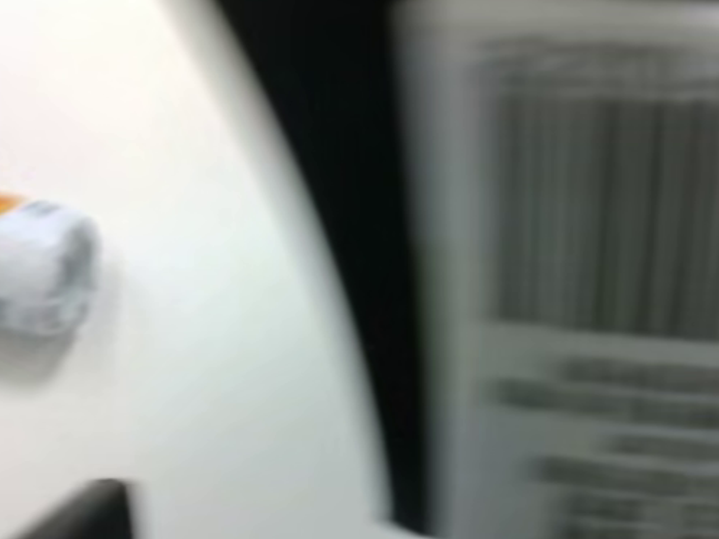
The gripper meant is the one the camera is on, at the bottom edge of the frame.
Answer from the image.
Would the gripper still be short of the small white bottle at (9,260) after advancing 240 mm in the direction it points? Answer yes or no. No.
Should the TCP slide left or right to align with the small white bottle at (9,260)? Left.
